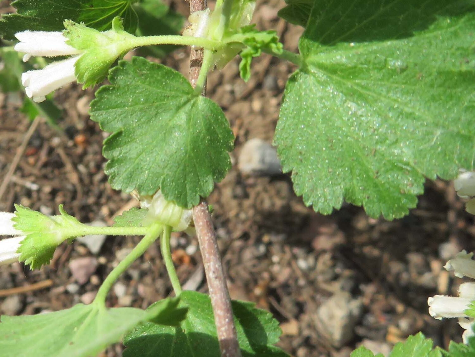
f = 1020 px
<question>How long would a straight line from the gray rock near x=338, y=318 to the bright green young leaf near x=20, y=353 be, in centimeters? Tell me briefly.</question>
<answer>The gray rock near x=338, y=318 and the bright green young leaf near x=20, y=353 are 10.1 cm apart.</answer>
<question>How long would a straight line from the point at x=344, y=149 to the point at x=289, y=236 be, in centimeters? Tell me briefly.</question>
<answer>The point at x=344, y=149 and the point at x=289, y=236 are 9.1 cm apart.</answer>
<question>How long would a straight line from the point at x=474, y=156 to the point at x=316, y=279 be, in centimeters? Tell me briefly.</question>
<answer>The point at x=474, y=156 and the point at x=316, y=279 are 9.4 cm apart.</answer>
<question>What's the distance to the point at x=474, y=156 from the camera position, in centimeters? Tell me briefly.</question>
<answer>The z-distance from the camera to the point at x=474, y=156 is 11.1 cm.</answer>
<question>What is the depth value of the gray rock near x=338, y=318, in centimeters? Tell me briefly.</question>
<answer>Looking through the camera, the gray rock near x=338, y=318 is about 19.5 cm away.</answer>
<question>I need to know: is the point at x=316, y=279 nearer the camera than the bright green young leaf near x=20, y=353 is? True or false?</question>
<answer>false</answer>
